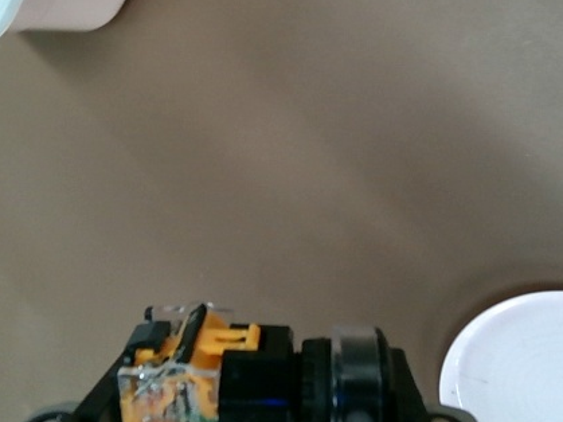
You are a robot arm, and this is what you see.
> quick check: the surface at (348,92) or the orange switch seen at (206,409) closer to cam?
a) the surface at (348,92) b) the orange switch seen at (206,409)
b
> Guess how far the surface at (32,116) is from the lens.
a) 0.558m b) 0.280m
a
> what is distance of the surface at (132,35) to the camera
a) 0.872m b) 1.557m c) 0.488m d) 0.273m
c
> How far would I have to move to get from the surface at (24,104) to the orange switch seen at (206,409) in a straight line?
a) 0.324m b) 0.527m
b
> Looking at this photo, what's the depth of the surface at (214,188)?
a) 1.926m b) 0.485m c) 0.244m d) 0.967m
b
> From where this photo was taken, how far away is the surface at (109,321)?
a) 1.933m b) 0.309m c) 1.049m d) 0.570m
d
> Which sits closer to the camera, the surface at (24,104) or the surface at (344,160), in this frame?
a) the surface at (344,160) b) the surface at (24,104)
a
